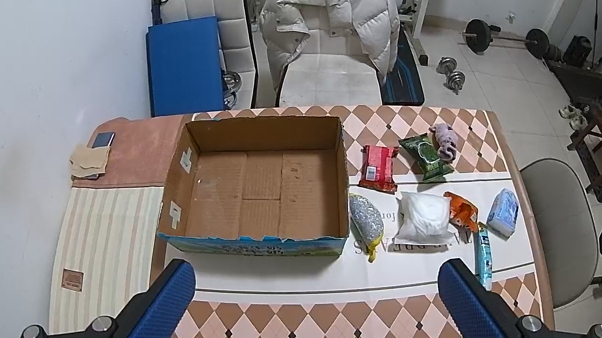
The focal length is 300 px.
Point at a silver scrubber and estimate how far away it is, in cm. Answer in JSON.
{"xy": [366, 220], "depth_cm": 55.3}
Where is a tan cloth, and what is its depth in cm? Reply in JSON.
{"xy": [90, 155], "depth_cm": 64.3}
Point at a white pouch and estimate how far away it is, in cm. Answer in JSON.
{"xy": [424, 220], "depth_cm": 53.3}
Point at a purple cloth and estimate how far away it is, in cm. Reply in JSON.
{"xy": [445, 141], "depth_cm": 64.4}
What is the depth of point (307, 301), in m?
0.507
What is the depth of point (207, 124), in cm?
58.4
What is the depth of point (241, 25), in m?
1.071
